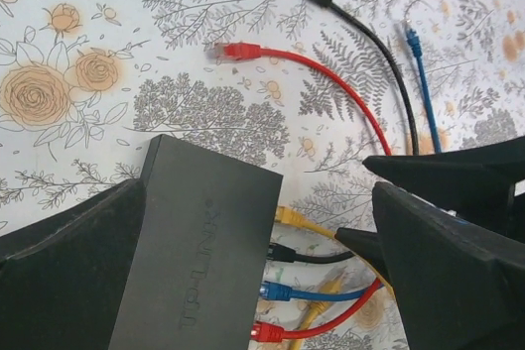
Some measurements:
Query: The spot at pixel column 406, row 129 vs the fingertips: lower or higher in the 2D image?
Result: In the 2D image, the spot at pixel column 406, row 129 appears higher than the fingertips.
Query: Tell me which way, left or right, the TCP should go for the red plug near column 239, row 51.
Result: Left, judging by the image.
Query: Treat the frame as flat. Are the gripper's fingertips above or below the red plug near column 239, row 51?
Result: The gripper's fingertips appear below the red plug near column 239, row 51 in the frame.
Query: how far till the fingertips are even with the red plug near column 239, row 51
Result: Around 17.1cm to go.
